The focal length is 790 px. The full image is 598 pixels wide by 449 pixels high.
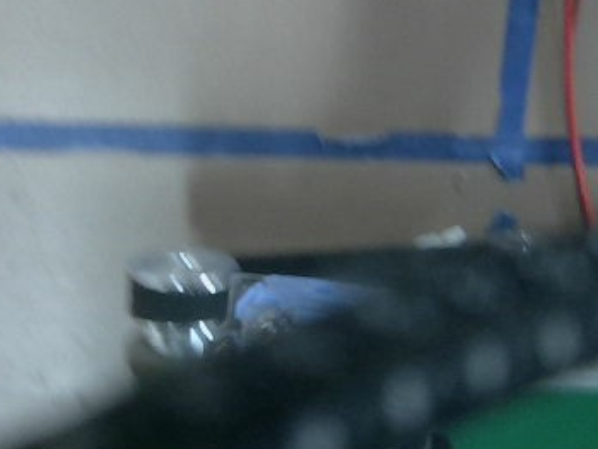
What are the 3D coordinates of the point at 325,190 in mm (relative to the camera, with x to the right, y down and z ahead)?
(9, -11, 260)

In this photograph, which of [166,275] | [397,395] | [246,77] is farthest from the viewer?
[246,77]

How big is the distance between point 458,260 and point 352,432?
0.067 meters

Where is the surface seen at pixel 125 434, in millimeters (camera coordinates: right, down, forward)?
(-31, 37, 140)

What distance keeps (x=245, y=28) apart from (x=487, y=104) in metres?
0.082

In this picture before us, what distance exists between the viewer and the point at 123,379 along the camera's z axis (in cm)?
27.0

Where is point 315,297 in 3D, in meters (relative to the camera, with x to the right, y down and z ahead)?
(0.004, 0.018, 0.198)

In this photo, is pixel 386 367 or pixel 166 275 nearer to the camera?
pixel 386 367

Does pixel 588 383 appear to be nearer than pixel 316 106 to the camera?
Yes

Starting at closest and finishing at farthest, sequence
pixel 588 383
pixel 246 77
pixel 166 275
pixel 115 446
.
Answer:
pixel 115 446 → pixel 166 275 → pixel 588 383 → pixel 246 77

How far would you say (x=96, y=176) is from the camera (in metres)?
0.250

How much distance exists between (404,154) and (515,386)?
0.096 meters

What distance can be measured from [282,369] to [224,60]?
121 millimetres

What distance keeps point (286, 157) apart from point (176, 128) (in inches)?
1.43

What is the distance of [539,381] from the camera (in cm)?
19.8

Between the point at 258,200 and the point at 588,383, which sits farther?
the point at 258,200

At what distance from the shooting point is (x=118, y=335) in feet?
0.871

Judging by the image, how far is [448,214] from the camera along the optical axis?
26.7 cm

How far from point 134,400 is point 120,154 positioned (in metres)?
0.116

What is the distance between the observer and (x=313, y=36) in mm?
247

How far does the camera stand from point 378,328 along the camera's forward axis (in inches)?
6.69

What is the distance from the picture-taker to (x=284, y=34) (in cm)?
24.5

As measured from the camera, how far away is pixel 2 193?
0.815ft
